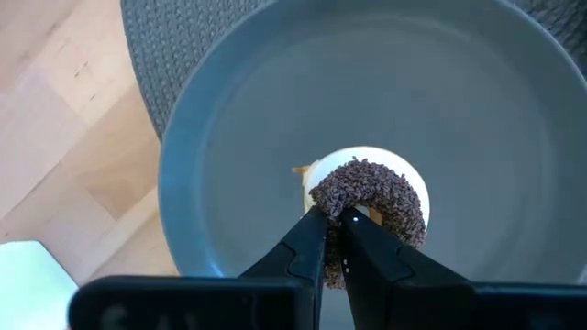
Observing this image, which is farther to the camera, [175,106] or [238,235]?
[238,235]

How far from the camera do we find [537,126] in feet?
0.422

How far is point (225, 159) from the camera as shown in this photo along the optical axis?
14.7 cm

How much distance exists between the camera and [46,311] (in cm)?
17.0

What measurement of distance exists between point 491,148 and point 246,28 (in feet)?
0.396

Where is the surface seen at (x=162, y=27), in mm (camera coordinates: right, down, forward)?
(-63, -67, 140)

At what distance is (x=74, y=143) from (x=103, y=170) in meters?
0.020

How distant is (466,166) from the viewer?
139mm

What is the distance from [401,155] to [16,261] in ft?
0.712

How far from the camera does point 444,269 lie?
61 millimetres

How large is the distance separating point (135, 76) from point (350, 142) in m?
0.112

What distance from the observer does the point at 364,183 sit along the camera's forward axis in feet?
0.348

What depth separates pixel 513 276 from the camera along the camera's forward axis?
14.4 centimetres

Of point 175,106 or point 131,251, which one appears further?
point 131,251

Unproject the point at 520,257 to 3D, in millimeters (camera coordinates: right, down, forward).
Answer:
(109, 43, 143)

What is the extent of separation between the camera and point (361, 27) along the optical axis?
0.128m

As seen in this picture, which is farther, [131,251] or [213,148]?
[131,251]

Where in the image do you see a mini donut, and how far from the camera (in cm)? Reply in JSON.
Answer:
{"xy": [369, 196], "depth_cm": 10.6}
